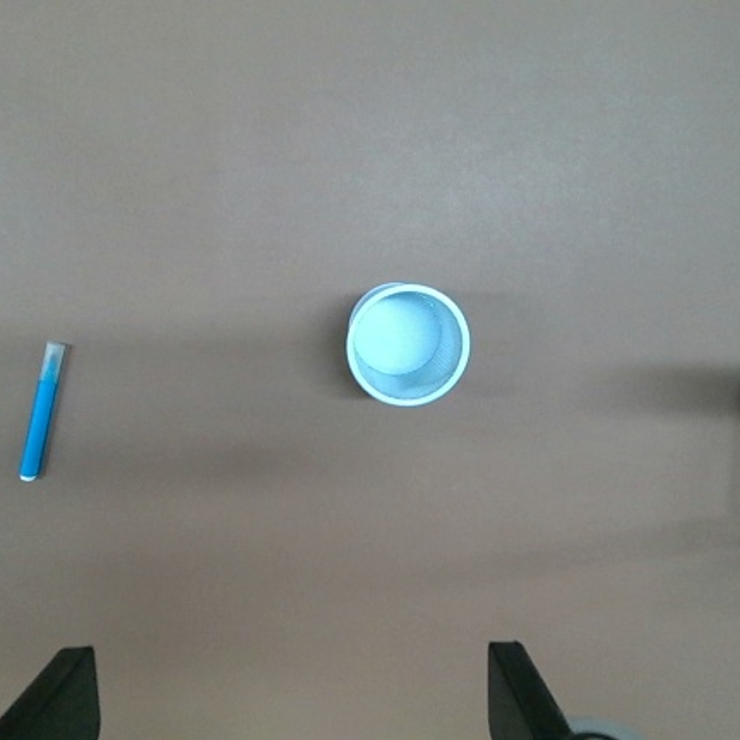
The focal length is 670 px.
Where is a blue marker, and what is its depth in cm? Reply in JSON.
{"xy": [40, 434], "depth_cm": 59.2}
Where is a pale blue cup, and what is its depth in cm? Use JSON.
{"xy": [406, 343], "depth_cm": 57.1}
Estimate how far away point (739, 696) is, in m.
0.65
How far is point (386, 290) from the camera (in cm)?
49.6
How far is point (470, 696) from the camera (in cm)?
65.7
